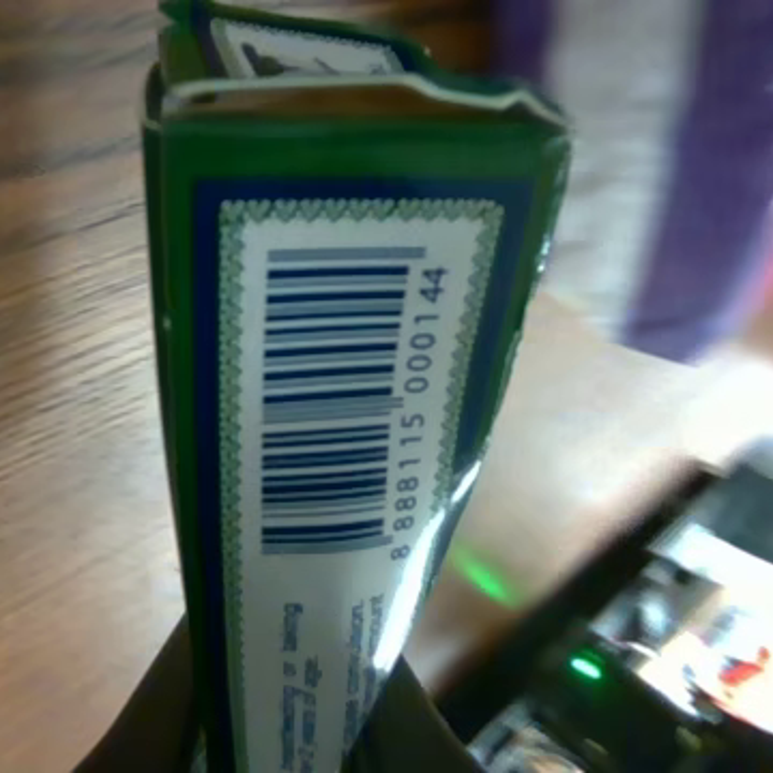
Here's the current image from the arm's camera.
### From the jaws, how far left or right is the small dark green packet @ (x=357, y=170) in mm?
right by 5

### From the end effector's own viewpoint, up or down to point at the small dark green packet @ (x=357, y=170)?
up

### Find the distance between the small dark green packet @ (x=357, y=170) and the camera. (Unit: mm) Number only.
39

